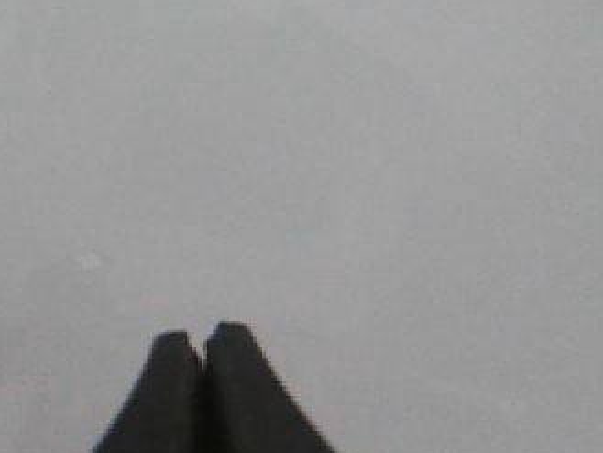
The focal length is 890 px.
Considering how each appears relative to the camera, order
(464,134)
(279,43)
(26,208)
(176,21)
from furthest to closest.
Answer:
(26,208), (176,21), (279,43), (464,134)

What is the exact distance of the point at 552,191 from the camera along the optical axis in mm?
309

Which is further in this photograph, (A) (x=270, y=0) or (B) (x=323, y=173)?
(A) (x=270, y=0)

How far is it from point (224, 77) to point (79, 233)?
105 mm

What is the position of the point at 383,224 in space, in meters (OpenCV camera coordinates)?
(0.030, -0.001, 0.341)

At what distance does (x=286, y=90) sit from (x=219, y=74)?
0.04m

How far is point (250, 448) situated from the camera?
85mm

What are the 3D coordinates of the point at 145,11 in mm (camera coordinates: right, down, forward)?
(-76, -105, 428)

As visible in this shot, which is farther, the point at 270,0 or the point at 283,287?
the point at 270,0

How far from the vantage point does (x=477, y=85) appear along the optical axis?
1.077ft

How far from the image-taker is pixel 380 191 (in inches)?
13.54

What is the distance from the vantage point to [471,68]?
1.084ft

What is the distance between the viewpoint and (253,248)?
0.37 metres

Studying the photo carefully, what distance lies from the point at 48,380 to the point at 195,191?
0.382 feet

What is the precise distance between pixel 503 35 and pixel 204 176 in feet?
0.46

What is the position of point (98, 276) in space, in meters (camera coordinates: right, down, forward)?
(-0.095, 0.023, 0.414)

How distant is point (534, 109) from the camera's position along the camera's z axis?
1.037ft

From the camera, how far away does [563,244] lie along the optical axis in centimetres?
30.5

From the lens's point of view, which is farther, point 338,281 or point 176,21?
point 176,21

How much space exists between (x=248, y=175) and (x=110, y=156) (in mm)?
83

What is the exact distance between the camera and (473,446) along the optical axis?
1.022 ft

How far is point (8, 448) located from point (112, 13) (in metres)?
0.22

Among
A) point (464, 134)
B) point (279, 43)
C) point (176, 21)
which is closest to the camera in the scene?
point (464, 134)
